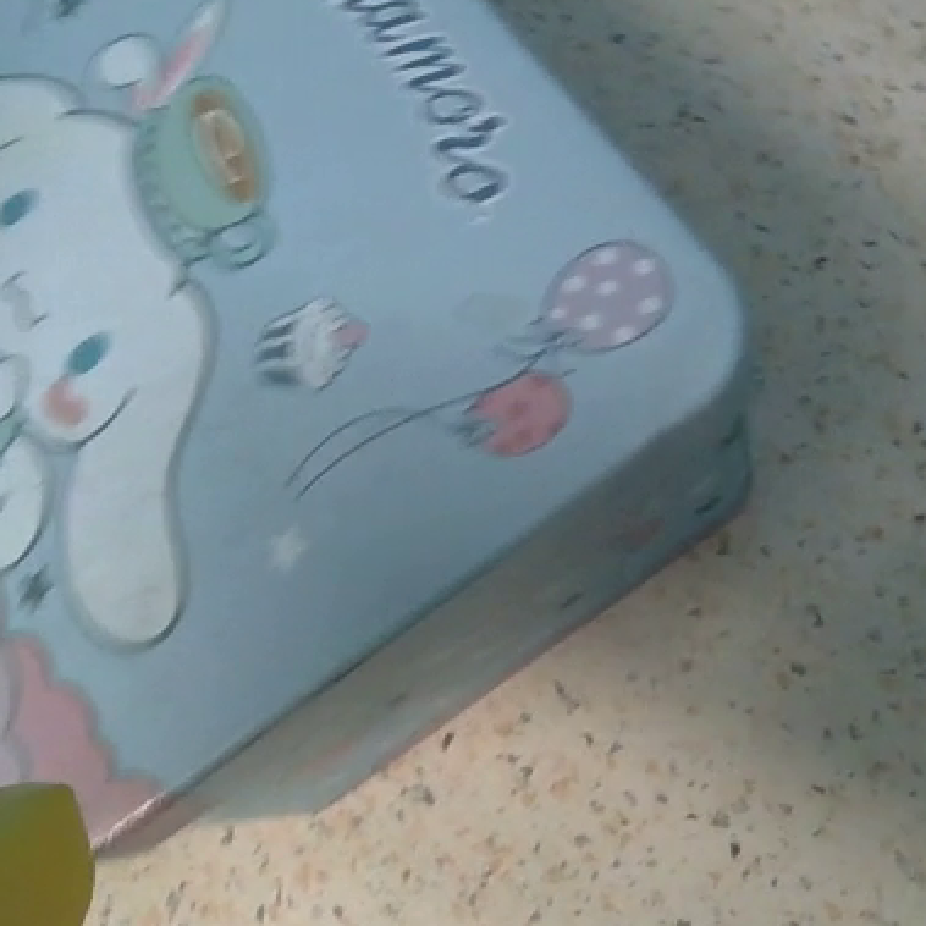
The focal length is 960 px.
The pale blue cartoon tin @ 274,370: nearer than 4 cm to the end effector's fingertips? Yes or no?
no
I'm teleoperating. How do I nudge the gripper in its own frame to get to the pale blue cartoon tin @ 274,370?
left: 3.9 cm / up: 2.4 cm / forward: 6.3 cm
